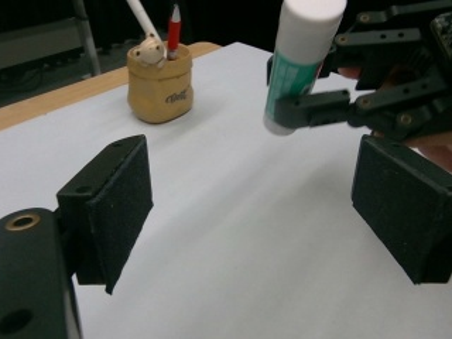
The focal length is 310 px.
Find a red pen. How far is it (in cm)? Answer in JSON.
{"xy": [174, 20], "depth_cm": 30.3}
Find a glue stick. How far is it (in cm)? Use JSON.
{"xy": [310, 17], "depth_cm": 13.1}
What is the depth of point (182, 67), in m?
0.36
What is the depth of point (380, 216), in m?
0.09
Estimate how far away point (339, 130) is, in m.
0.39
